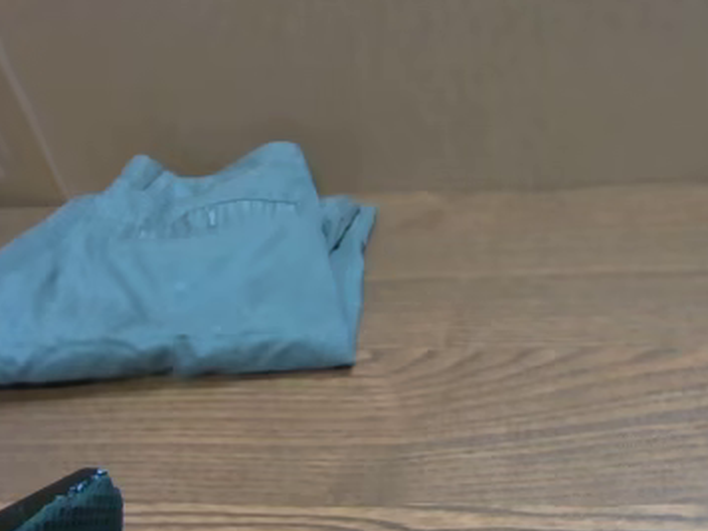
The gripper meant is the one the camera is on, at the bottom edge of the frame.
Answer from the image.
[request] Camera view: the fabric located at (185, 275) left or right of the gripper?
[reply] Left
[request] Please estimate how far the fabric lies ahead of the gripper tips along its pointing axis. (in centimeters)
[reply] 32.5 cm
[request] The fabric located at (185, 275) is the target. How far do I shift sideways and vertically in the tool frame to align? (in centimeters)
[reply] 16.6 cm to the left, 11.8 cm down
